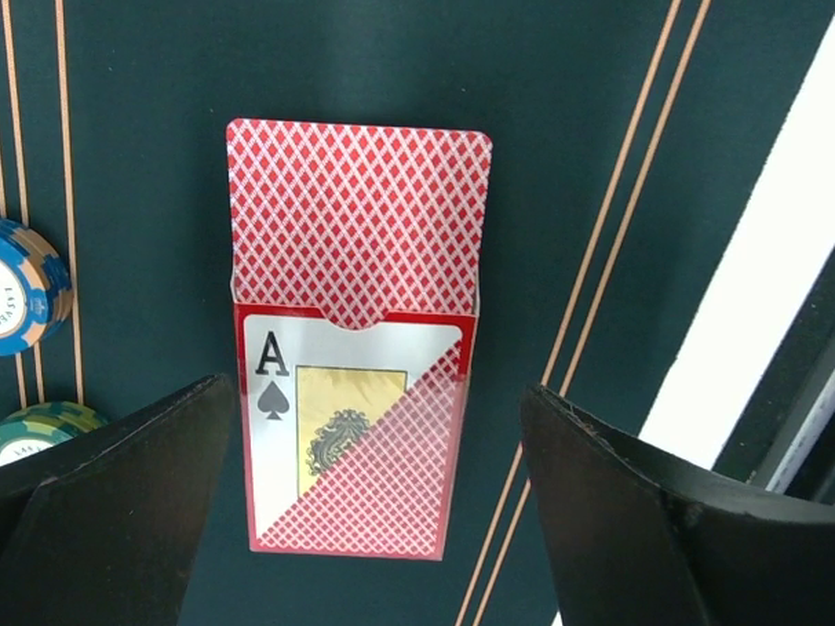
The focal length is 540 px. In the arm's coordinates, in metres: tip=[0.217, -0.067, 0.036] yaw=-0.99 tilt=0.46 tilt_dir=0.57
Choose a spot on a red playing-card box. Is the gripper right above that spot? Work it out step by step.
Red playing-card box: pixel (358, 218)
Spot straight below the gripper: (373, 385)
Offset right in the picture: about -0.003 m
Offset up in the picture: about 0.046 m
Picture right, in the arm's axes = (cos(yaw), sin(yaw)) = (cos(-0.99), sin(-0.99)) = (0.549, -0.836)
Picture up, in the arm's axes = (-sin(yaw), cos(yaw)) = (0.836, 0.549)
Move = offset right * picture right + offset up * picture up = -0.003 * (0.549, -0.836) + 0.046 * (0.836, 0.549) = (0.037, 0.028) m
Target = tip + move = (0.217, -0.067) + (0.037, 0.028) = (0.254, -0.039) m
Distance to move = sqrt(0.037^2 + 0.028^2) = 0.046 m
Lined up (within 0.02 m)? 0.046 >= 0.02, so no
